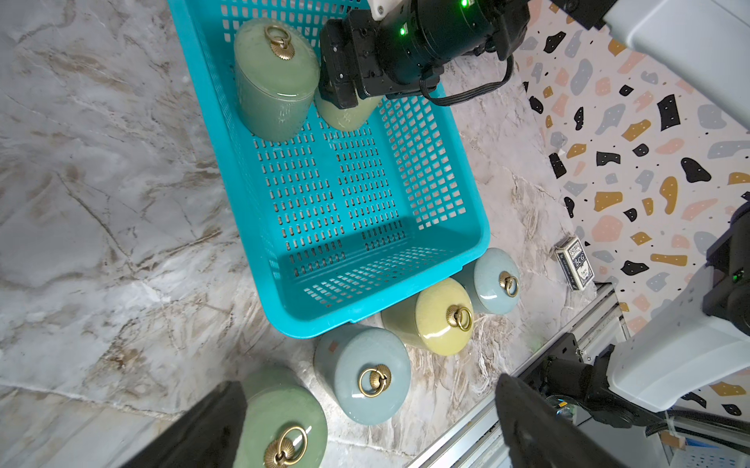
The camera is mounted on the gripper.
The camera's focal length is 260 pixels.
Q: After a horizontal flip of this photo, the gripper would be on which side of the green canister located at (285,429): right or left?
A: Left.
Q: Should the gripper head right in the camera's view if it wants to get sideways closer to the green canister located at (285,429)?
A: No.
